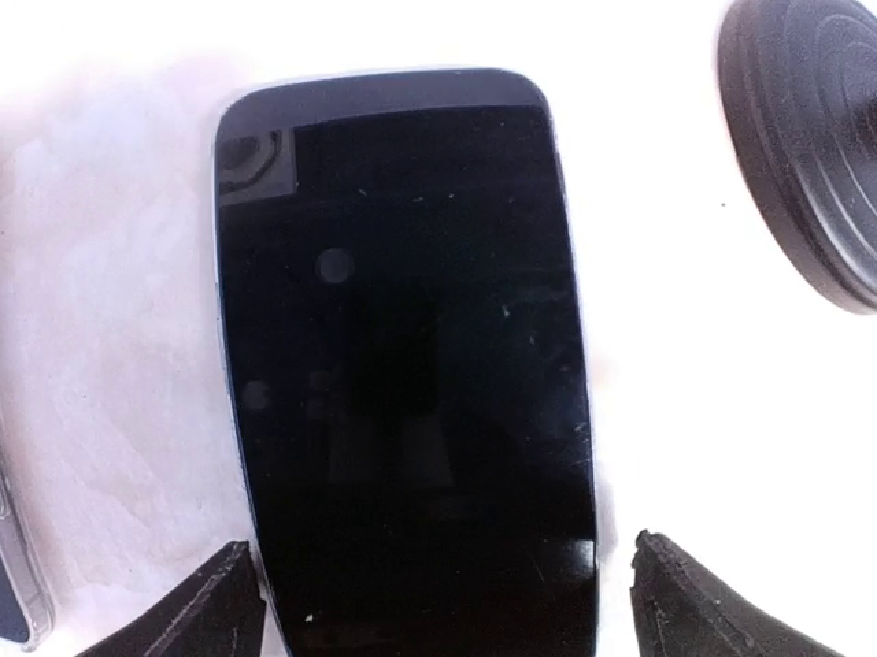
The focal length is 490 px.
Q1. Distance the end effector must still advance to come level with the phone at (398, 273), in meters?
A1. 0.023

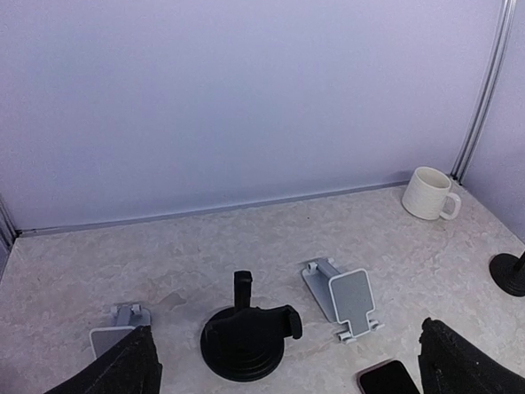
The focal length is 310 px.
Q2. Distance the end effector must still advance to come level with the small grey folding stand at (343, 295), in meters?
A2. 0.245

